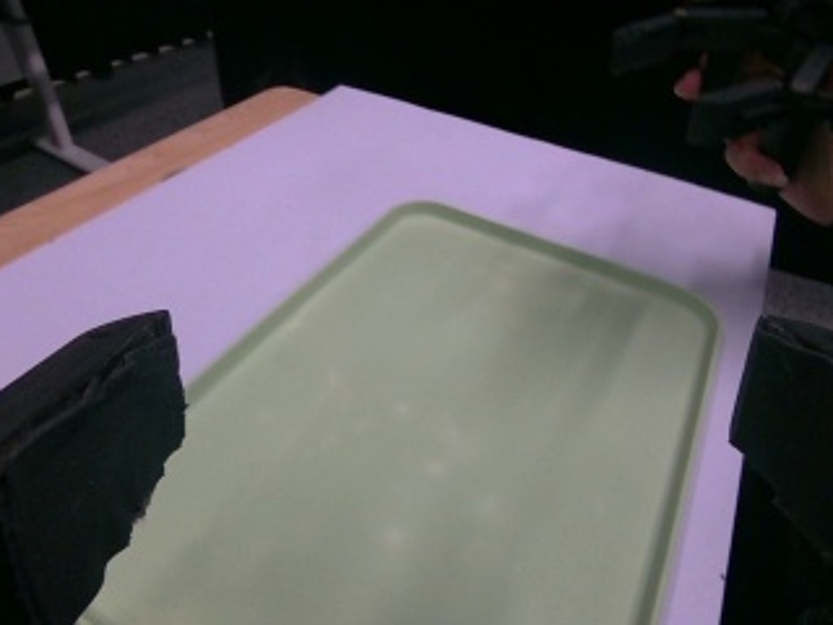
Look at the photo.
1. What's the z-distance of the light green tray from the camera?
Judging by eye, the light green tray is 333 millimetres from the camera.
